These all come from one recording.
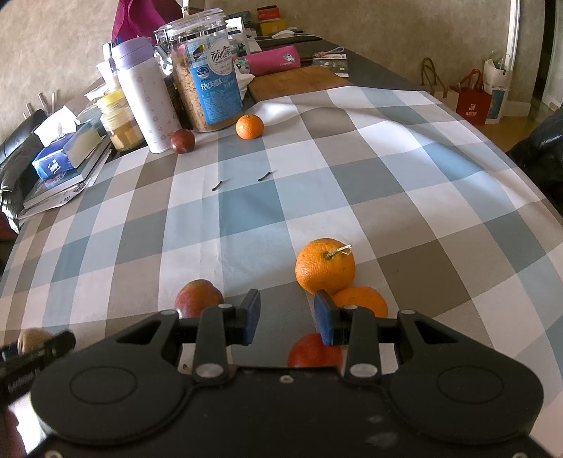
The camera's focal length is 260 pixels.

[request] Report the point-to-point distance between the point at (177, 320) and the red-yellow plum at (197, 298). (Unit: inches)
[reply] 3.7
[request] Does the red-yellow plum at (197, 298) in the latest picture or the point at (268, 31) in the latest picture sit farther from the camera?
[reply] point at (268, 31) in the latest picture
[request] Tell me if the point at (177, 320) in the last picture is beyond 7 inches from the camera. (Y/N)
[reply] N
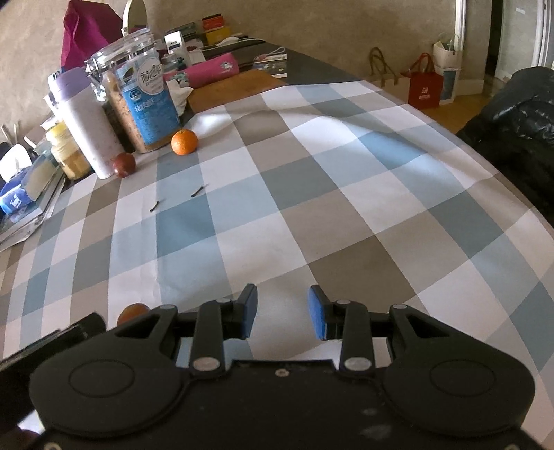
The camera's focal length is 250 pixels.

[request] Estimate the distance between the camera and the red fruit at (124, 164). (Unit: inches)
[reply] 12.3
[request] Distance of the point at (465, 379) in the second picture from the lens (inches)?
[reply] 1.7
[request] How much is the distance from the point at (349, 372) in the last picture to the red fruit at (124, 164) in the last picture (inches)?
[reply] 14.8
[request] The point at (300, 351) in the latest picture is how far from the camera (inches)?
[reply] 6.3
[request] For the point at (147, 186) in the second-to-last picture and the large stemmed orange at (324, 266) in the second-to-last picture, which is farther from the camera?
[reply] point at (147, 186) in the second-to-last picture
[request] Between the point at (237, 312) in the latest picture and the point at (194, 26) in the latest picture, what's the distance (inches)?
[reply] 57.5
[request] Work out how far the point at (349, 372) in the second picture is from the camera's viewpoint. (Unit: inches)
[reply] 2.1
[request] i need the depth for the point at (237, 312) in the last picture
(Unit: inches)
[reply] 3.7
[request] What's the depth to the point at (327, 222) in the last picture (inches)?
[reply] 9.0
